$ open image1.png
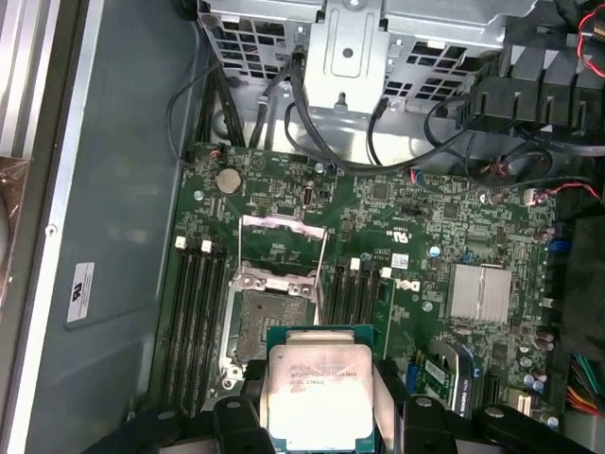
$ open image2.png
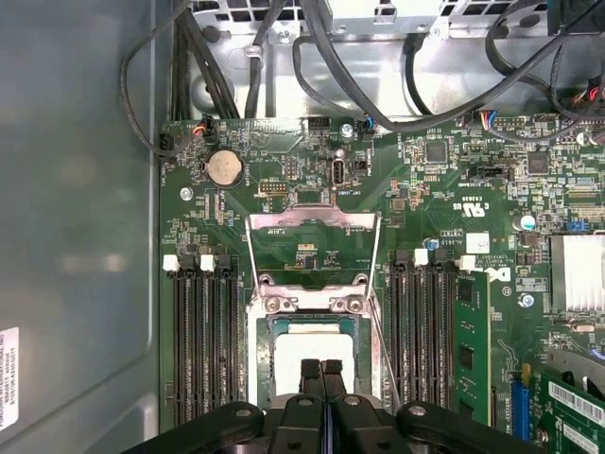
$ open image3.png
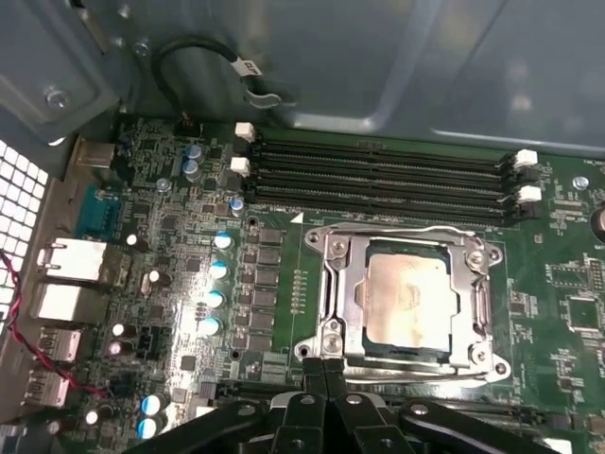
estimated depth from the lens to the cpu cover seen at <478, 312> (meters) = 0.18
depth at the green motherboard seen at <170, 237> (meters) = 0.19
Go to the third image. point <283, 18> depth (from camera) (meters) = 0.15
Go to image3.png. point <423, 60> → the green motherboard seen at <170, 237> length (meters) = 0.14
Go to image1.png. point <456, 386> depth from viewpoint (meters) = 0.23
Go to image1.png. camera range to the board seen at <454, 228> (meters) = 0.30
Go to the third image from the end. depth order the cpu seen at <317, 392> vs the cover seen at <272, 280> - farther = cover
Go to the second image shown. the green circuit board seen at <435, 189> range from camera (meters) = 0.22
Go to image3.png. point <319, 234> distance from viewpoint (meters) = 0.19
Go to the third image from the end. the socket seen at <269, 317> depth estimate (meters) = 0.30
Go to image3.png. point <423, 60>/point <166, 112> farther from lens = point <166, 112>
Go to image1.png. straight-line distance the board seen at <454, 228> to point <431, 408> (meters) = 0.22
